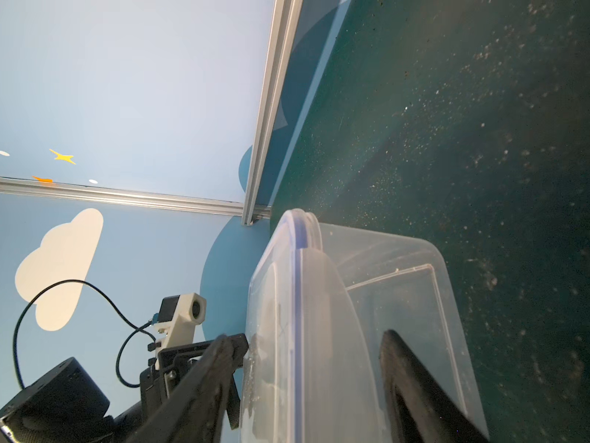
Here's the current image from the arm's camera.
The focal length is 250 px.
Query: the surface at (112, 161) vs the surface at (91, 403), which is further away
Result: The surface at (112, 161)
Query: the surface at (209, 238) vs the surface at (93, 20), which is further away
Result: The surface at (209, 238)
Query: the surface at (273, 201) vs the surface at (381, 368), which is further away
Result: The surface at (273, 201)
